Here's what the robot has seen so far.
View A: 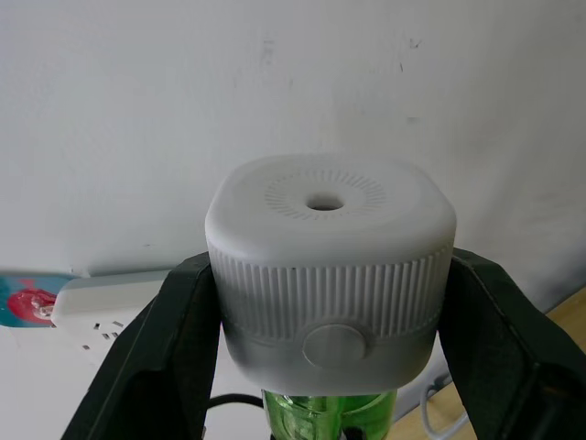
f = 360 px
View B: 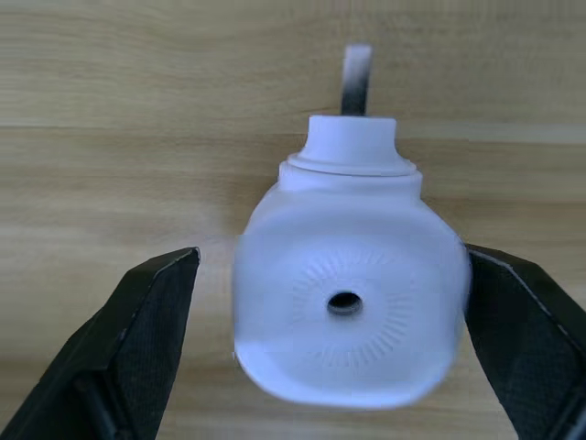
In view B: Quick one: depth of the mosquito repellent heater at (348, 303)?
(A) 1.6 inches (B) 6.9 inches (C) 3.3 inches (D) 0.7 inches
(C)
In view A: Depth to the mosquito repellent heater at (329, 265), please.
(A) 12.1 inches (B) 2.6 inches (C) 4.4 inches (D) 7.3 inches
(B)
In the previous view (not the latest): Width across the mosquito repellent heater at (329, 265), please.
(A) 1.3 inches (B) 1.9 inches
(B)
